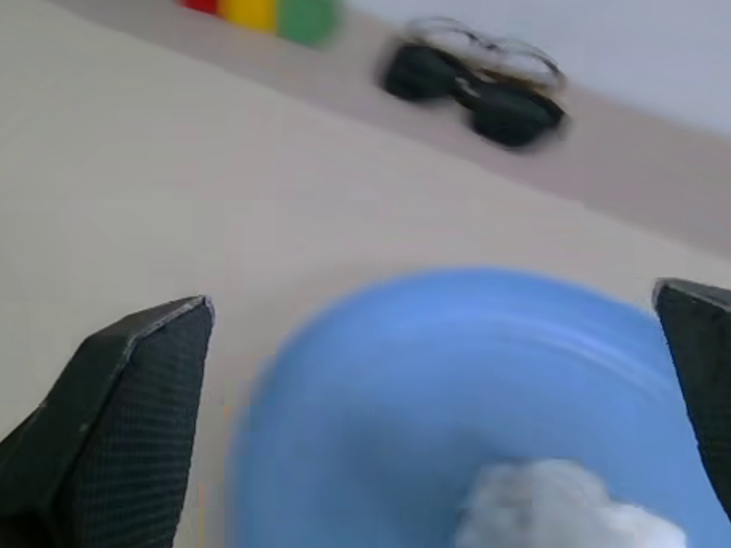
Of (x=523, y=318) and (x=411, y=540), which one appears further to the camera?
(x=523, y=318)

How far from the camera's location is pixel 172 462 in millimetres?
81

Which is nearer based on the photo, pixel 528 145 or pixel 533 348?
pixel 533 348

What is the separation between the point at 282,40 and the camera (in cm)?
50.2

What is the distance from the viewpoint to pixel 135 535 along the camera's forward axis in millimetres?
70

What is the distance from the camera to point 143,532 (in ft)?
0.23

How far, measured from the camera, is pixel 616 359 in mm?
249

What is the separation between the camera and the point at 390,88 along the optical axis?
458 millimetres

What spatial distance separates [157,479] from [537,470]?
0.16 m

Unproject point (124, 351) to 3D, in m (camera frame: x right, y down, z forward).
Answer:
(-0.027, 0.009, 0.072)

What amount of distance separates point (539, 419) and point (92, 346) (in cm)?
18.9

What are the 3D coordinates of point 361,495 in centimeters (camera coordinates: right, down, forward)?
(-0.1, 6.7, 19.1)

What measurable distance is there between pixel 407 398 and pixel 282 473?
59mm

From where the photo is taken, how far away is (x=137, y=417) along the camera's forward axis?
2.80 inches

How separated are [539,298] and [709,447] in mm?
176

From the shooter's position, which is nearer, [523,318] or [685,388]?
[685,388]

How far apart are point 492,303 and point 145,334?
7.79 inches

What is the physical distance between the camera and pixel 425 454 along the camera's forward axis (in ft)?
0.69

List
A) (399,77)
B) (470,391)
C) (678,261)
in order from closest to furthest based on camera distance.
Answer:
1. (470,391)
2. (678,261)
3. (399,77)

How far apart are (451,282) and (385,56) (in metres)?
0.27

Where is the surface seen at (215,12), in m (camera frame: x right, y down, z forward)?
(-0.120, -0.211, 0.508)

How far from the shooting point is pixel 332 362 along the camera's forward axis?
0.22 meters

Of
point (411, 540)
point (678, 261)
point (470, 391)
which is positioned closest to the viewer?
point (411, 540)
